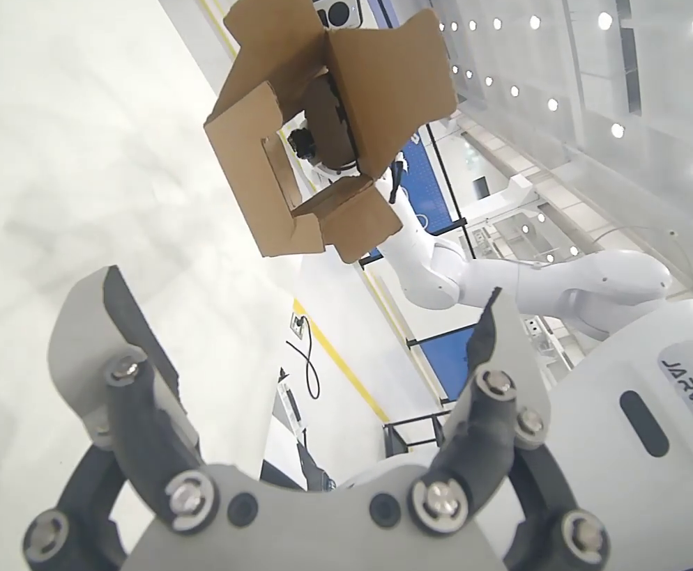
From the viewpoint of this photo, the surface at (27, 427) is 190 millimetres away.
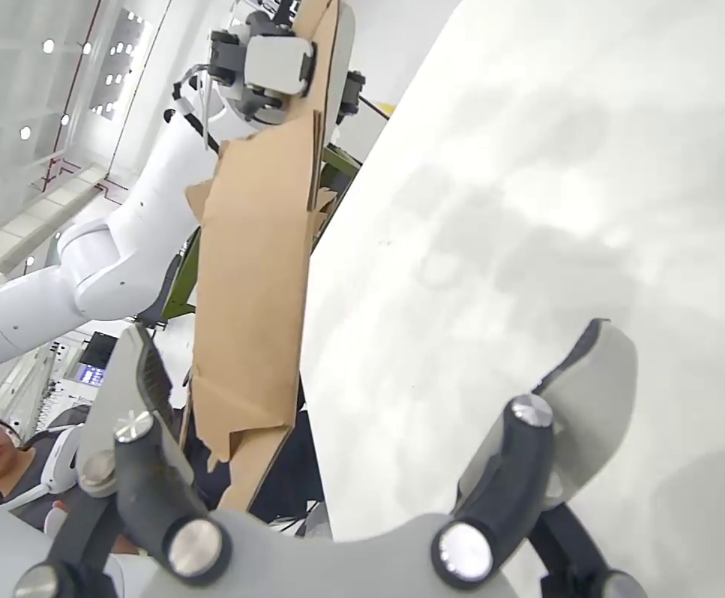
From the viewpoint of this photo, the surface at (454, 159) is 411 millimetres away.
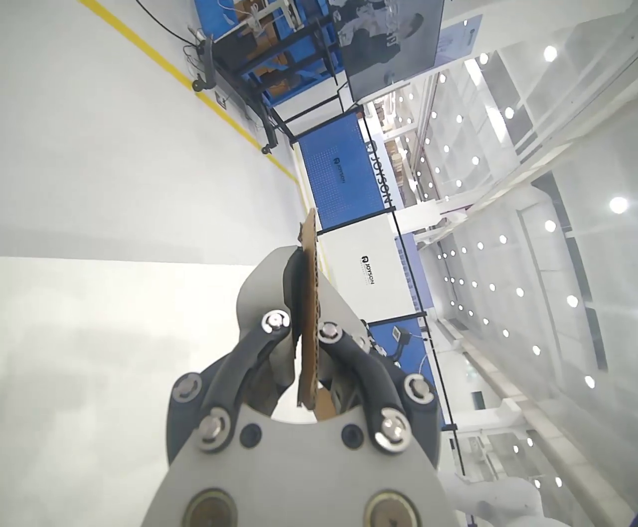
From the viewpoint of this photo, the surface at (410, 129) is 5173 millimetres away.
